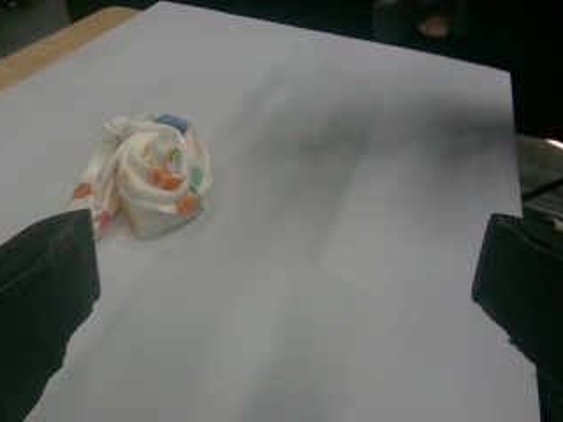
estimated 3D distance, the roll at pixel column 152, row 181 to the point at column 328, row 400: 17 cm
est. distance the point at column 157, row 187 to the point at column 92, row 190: 5 cm
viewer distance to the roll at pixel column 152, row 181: 25 cm
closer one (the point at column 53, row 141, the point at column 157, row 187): The point at column 157, row 187
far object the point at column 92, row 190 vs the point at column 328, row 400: The point at column 92, row 190
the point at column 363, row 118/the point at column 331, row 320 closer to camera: The point at column 331, row 320
